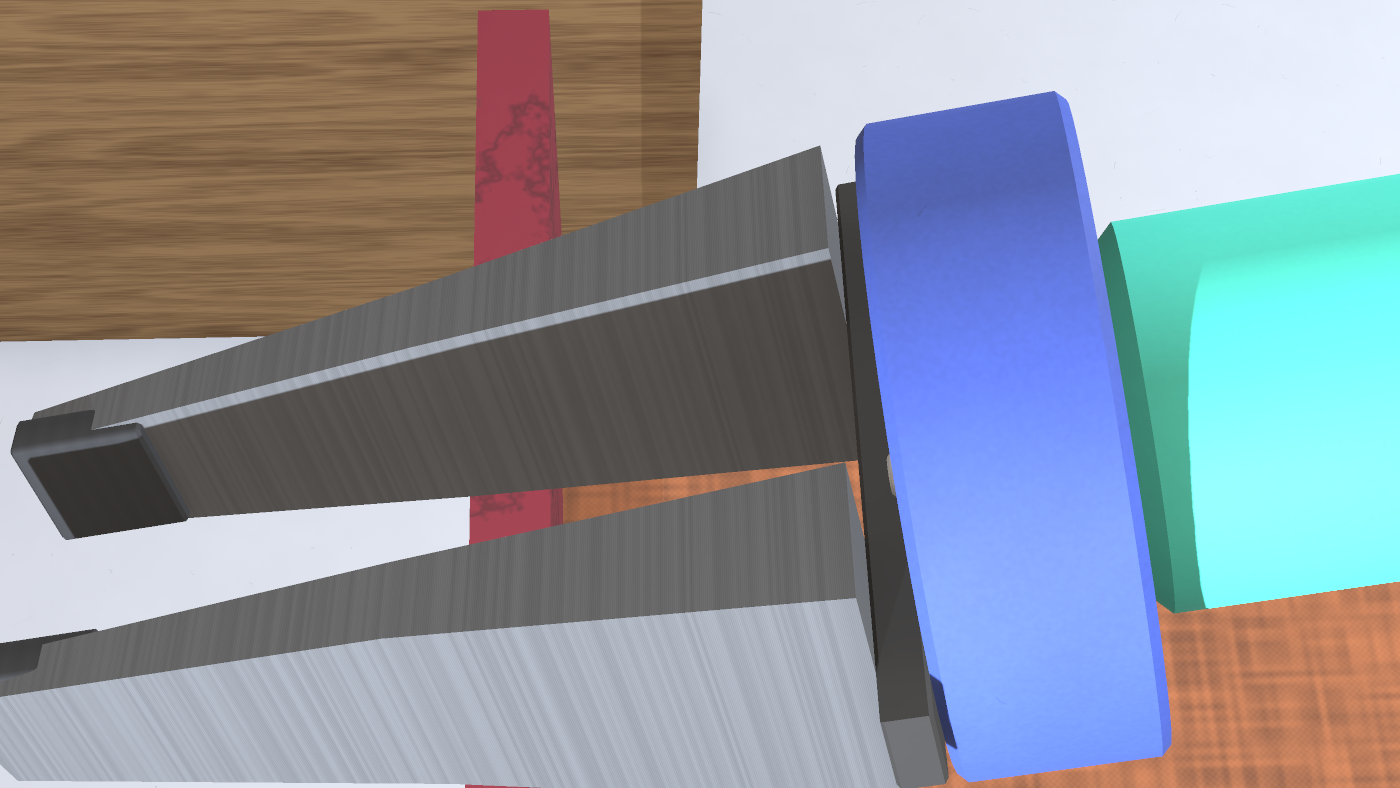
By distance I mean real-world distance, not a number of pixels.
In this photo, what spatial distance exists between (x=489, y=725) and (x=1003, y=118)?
0.310 ft

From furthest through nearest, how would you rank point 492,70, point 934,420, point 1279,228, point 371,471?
point 492,70 > point 371,471 > point 1279,228 > point 934,420

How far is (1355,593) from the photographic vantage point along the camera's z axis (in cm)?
70.3

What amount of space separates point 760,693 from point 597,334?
58 millimetres

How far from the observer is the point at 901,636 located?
0.269 m

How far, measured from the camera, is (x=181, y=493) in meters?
0.328

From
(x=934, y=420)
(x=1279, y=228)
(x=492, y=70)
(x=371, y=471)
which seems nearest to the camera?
(x=934, y=420)

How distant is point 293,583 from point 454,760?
135.6 centimetres

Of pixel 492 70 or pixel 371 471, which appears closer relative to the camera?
pixel 371 471

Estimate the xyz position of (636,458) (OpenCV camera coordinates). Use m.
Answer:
(-0.009, 0.009, 0.324)

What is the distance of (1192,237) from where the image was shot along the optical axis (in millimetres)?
279

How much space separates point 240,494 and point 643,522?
0.256 feet

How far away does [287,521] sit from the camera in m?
1.646

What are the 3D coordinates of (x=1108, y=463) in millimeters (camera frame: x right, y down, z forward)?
(44, 7, 253)

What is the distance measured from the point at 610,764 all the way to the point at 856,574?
0.045 m

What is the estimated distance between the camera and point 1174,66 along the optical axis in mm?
1861

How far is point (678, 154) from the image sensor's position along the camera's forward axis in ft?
5.057

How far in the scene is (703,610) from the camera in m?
0.263

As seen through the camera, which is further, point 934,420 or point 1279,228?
point 1279,228

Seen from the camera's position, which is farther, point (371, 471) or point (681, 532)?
point (371, 471)

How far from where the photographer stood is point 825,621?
261 mm

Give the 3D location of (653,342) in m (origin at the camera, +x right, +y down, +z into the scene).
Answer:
(-0.006, -0.007, 0.308)

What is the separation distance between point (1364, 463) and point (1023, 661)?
4.5cm
